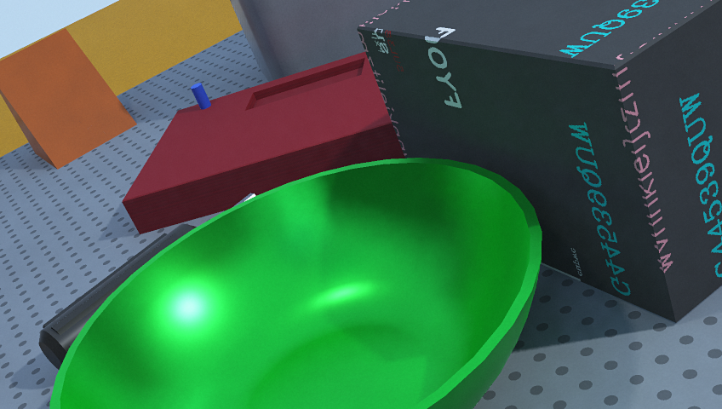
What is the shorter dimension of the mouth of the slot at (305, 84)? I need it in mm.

23 mm.

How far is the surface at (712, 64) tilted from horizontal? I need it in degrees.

90°.

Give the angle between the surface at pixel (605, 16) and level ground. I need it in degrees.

0°.

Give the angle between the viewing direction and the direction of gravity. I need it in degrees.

63°.

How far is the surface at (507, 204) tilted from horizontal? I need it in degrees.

67°.

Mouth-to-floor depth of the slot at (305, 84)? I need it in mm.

4 mm.

